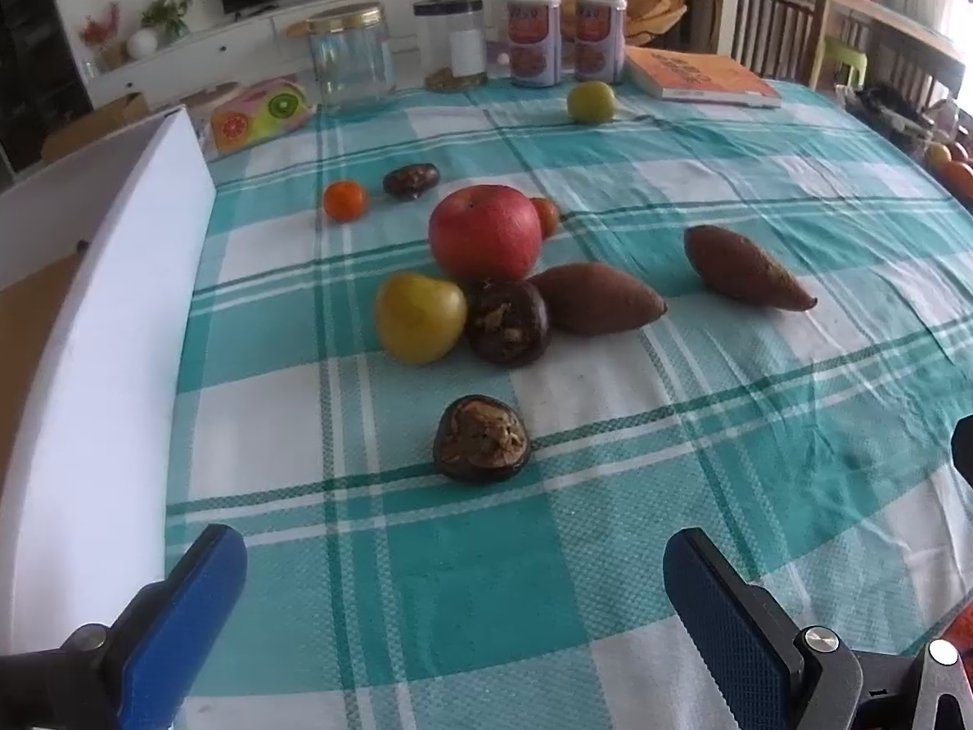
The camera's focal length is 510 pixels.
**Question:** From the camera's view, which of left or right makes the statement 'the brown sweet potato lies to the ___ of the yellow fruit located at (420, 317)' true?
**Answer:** Right.

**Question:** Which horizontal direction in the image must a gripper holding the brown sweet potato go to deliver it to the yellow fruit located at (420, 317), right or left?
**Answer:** Left.

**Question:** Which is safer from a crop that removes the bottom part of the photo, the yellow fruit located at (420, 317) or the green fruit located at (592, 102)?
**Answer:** The green fruit.

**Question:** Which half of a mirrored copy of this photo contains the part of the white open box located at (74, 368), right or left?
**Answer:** Right.

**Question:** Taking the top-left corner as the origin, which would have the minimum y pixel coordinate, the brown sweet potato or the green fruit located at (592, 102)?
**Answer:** The green fruit.

